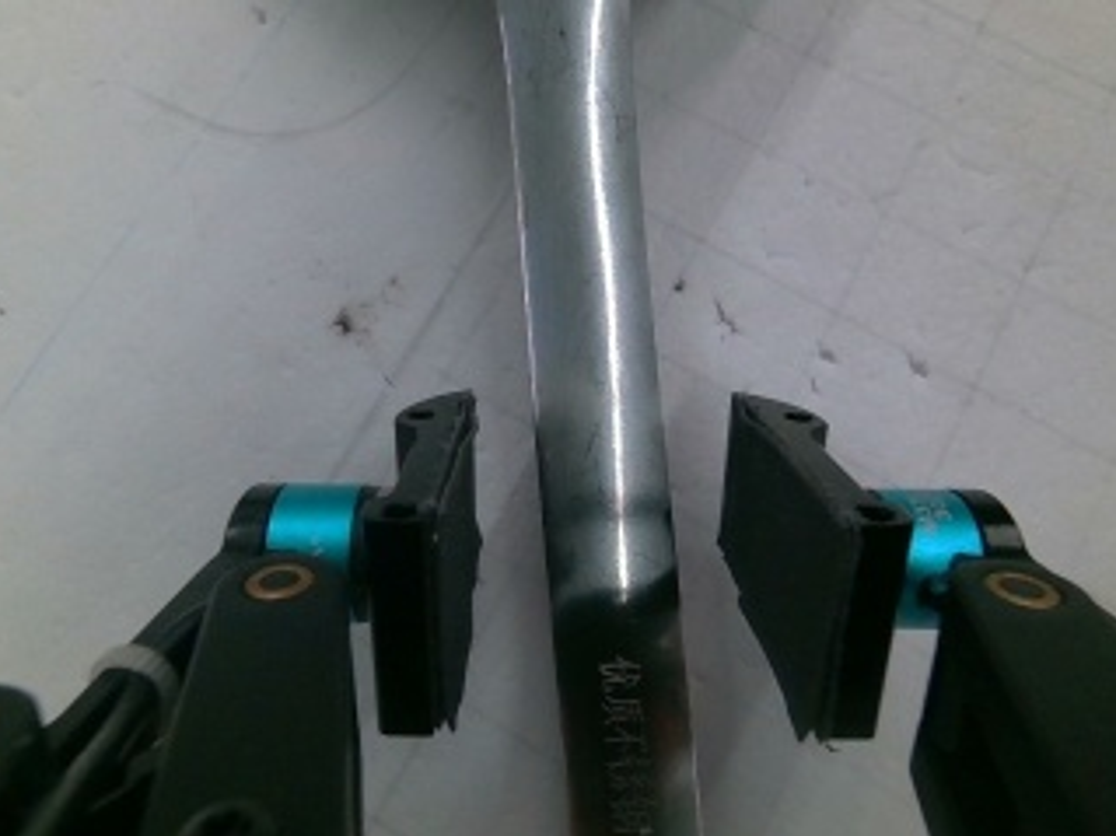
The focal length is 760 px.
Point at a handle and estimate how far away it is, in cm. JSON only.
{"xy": [582, 264], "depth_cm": 9.9}
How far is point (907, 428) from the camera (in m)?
0.12
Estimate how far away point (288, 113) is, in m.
0.13
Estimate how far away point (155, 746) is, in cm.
6.0
